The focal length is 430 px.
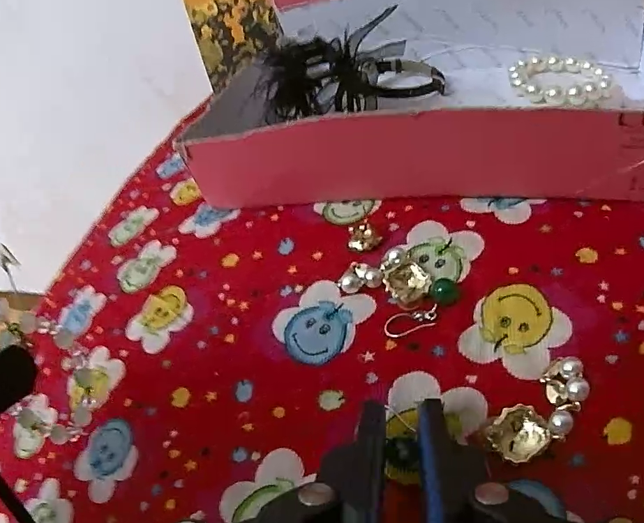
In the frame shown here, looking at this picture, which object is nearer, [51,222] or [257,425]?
[257,425]

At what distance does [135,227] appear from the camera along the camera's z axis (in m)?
0.271

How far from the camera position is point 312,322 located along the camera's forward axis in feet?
0.540

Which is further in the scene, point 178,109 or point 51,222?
point 51,222

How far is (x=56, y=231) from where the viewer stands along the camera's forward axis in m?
0.831

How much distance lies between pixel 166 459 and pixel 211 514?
0.105 feet

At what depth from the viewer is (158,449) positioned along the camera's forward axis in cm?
14.8

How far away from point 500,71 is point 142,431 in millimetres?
309

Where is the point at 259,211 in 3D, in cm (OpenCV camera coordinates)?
(-3.4, -2.7, 23.0)

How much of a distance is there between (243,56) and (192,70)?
0.402 feet

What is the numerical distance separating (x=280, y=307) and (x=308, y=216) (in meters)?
0.055

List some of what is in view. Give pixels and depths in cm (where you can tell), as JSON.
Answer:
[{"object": "matching earring", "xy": [408, 282], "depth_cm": 16.0}, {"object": "gold-and-pearl earring", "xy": [520, 435], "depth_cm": 10.7}, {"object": "black feather hairpiece", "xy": [328, 76], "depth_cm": 22.2}, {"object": "pink box", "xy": [467, 156], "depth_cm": 16.6}, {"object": "pearl bracelet", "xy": [562, 83]}]

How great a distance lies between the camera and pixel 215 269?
20.8cm

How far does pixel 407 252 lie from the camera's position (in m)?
0.167

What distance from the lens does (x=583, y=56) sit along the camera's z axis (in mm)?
243

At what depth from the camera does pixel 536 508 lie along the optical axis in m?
0.064

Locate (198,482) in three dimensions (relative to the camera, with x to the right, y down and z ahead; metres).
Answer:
(-0.047, 0.076, 0.133)

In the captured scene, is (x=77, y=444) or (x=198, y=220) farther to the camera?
(x=198, y=220)
